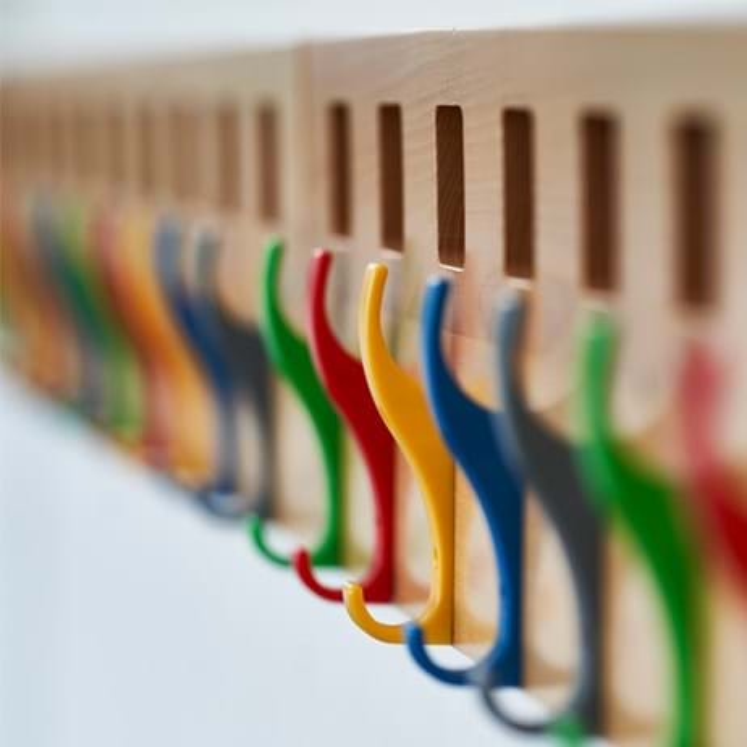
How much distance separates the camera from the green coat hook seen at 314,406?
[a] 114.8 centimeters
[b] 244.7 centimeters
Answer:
a
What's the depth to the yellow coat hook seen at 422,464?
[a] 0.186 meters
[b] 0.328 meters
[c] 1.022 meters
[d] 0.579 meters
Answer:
c
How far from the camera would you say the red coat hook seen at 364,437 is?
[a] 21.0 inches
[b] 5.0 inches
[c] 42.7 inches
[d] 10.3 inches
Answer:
c
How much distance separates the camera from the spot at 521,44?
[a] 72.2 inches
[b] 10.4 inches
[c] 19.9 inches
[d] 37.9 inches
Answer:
d
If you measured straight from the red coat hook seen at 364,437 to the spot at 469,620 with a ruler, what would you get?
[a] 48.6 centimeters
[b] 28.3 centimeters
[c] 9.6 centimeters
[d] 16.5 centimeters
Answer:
c
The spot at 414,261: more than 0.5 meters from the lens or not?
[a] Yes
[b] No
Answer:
a
